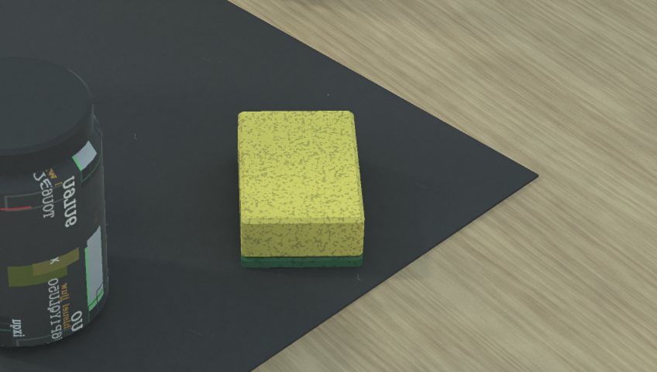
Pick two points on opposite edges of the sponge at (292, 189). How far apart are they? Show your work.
Physical size: about 5.9 cm
Edges: (239, 190), (360, 188)
Size in pixels = sqrt((360 - 239)^2 + (190 - 188)^2) = 121 px
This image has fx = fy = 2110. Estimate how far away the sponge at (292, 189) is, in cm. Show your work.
Distance = focal length * physical size / size in pixels = 2110 * 5.9 / 121 = 102.9 cm
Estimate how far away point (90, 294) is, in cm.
96.1
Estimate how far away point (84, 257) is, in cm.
94.5
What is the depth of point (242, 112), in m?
1.062
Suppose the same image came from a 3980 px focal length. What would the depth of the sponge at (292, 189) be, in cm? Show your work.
Distance = focal length * physical size / size in pixels = 3980 * 5.9 / 121 = 194.1 cm
